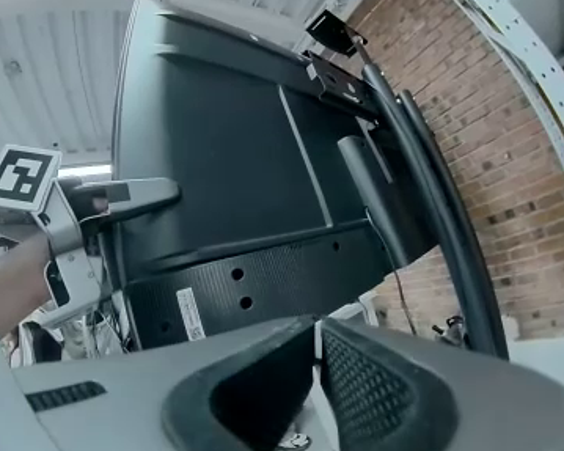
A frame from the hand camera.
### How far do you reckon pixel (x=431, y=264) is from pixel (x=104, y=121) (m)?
3.066 meters.

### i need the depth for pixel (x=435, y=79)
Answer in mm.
880 millimeters.

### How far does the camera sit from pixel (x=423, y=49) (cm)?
88.2 centimeters.

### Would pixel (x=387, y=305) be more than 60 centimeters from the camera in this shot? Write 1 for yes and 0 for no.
1

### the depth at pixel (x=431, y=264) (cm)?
111.1 centimeters.

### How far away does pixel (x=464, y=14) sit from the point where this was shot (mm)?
650 millimeters.

